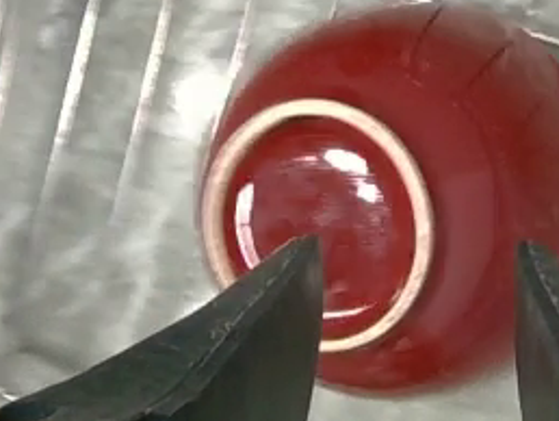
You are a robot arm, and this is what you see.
Measured from the camera, the surface at [243, 107] is 8.3 inches away.
Looking at the surface at [187, 72] and the surface at [256, 185], the one further back is the surface at [187, 72].
The 3D distance between the surface at [256, 185] and the surface at [187, 72] comes to 5.3 inches.
Of the surface at [458, 248] and the surface at [31, 246], the one in front from the camera's view is the surface at [458, 248].
As for the surface at [508, 83] and the surface at [542, 326], the farther away is the surface at [508, 83].
